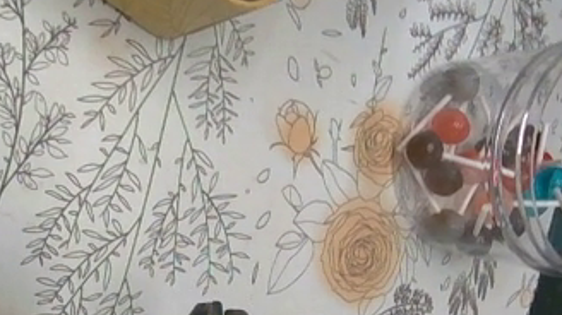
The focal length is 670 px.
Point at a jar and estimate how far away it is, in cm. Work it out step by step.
Pixel: (509, 187)
Opposite edges: (536, 52), (536, 269)
Size in pixels = 269 - 52 = 217 px
True size ≈ 7.4 cm
Depth = focal length * true size / size in pixels = 670 * 7.4 / 217 = 22.8 cm
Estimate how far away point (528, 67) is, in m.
0.223
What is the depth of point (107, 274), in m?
0.212
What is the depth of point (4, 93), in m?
0.192
